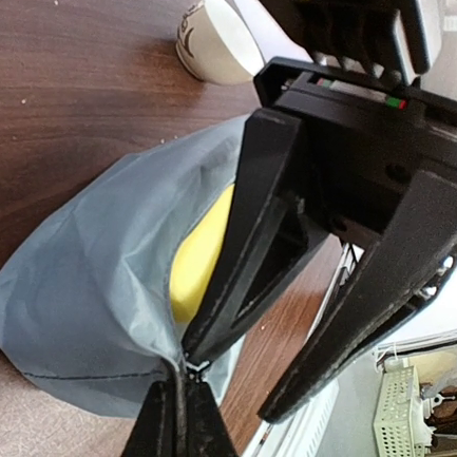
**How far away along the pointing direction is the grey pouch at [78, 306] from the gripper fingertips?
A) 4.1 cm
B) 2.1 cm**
B

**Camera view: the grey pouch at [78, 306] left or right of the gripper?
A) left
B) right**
A

